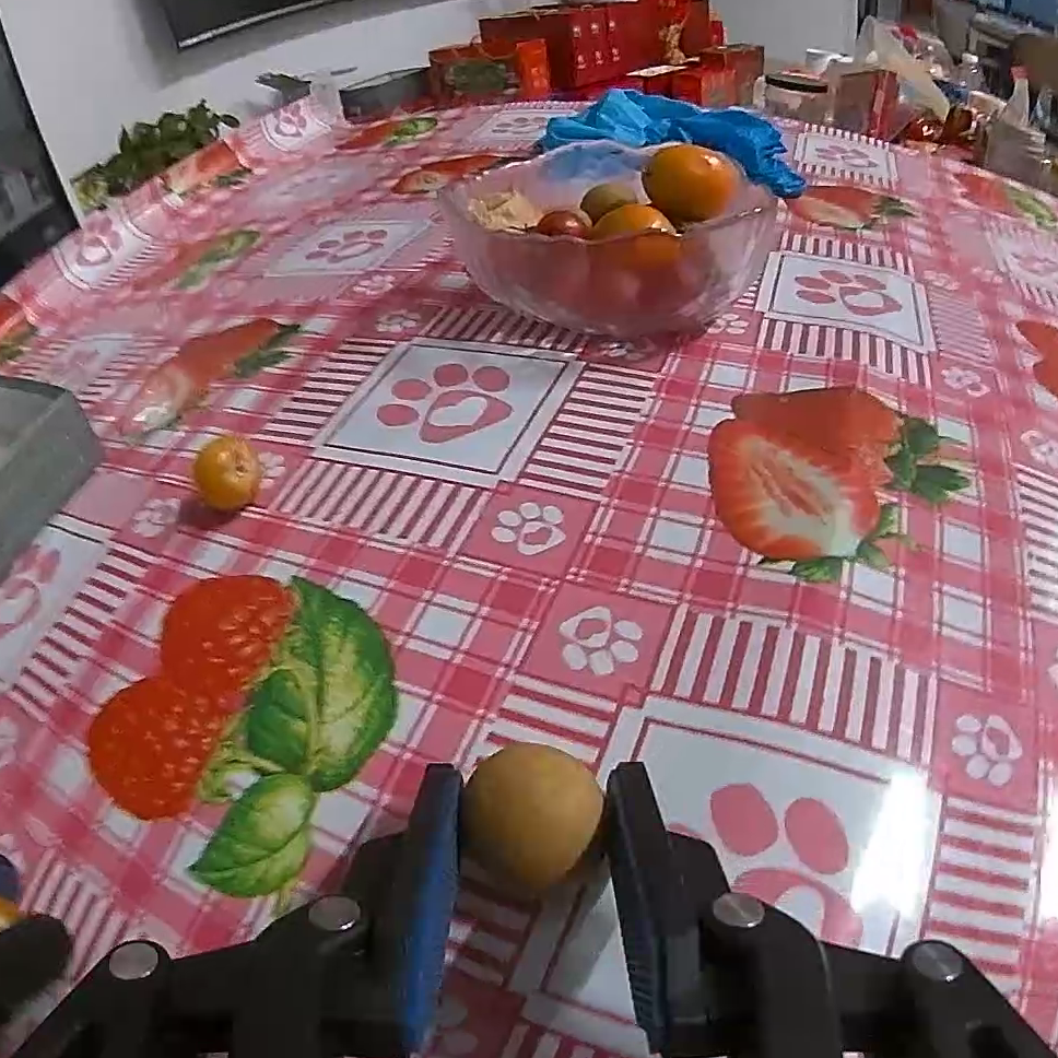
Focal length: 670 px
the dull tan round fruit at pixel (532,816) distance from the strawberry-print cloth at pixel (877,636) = 10 centimetres
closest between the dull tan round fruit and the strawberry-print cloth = the dull tan round fruit
